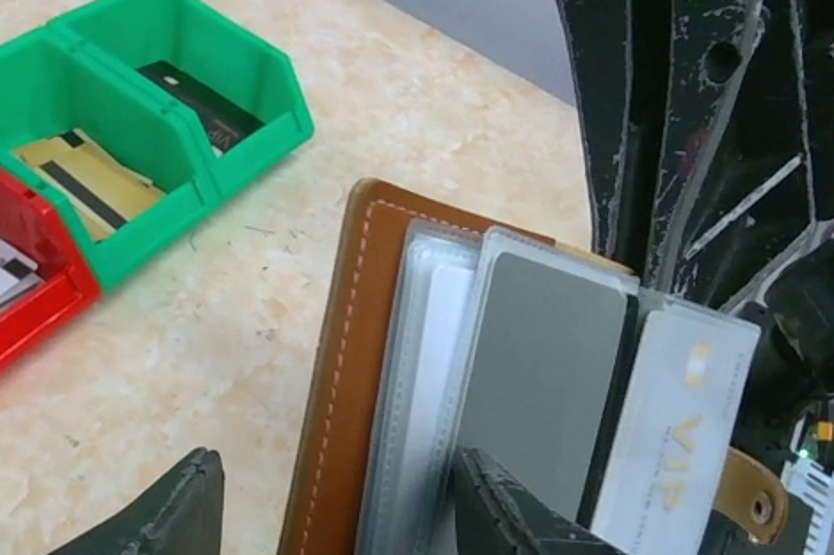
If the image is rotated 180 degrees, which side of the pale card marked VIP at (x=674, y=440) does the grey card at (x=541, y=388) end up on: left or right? Right.
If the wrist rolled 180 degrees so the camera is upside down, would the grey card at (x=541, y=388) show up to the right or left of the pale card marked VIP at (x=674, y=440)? Right.
